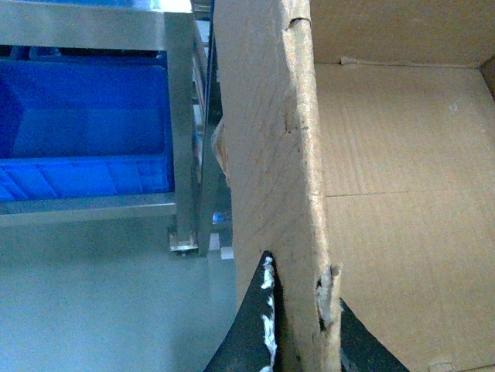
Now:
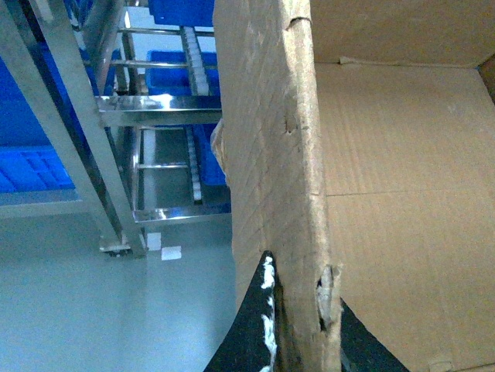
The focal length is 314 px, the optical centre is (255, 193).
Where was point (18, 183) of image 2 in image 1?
[121, 187]
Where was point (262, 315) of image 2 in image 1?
on the gripper
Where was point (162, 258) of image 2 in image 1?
[222, 257]
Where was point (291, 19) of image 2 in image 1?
moved
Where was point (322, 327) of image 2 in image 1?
on the gripper
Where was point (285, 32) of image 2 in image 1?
moved
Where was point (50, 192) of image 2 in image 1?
[143, 195]
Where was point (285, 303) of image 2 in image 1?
on the gripper
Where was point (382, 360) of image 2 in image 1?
on the gripper
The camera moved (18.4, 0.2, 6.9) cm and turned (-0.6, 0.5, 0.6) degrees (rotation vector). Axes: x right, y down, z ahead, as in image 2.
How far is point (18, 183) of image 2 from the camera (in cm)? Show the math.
Match in image 1: (121, 187)
Lens distortion: small
With the camera's turn undone = (121, 187) rotated by (0.6, -0.5, -0.6) degrees = (118, 185)
Parallax in x = 118 − 18 = 100 px
Pixels from centre = 118 − 255 = -137 px
Depth = (focal length × move right − pixels from centre × move ahead) ÷ parallax = (314 × 18.4 − (-137) × 6.9) ÷ 100 = (5777.6 − (-945.3)) ÷ 100 = 6722.9 ÷ 100 = 67.2 cm
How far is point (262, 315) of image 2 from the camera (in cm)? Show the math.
Match in image 1: it moves with the camera, so can't triangulate
Estimated depth ≈ 6.8 cm
